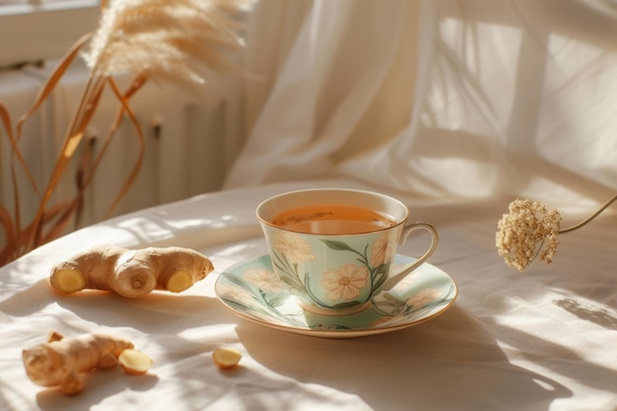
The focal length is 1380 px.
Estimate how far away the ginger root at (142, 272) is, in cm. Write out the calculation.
Edges: (51, 270), (211, 272)
Real size ≈ 10.2 cm
Size in pixels = √((211 − 51)² + (272 − 270)²) = 160 px
Distance = focal length × real size ÷ size in pixels = 1380 × 10.2 ÷ 160 = 88.0 cm
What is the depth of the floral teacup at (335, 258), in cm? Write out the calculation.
Edges: (266, 242), (438, 242)
Real size ≈ 10.6 cm
Size in pixels = 438 − 266 = 172 px
Distance = focal length × real size ÷ size in pixels = 1380 × 10.6 ÷ 172 = 85.0 cm
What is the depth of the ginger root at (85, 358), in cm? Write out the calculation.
Edges: (23, 362), (151, 366)
Real size ≈ 7.1 cm
Size in pixels = √((151 − 23)² + (366 − 362)²) = 128 px
Distance = focal length × real size ÷ size in pixels = 1380 × 7.1 ÷ 128 = 76.5 cm
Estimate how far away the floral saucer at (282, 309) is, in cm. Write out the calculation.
Edges: (214, 292), (453, 303)
Real size ≈ 14.9 cm
Size in pixels = √((453 − 214)² + (303 − 292)²) = 239 px
Distance = focal length × real size ÷ size in pixels = 1380 × 14.9 ÷ 239 = 86.0 cm
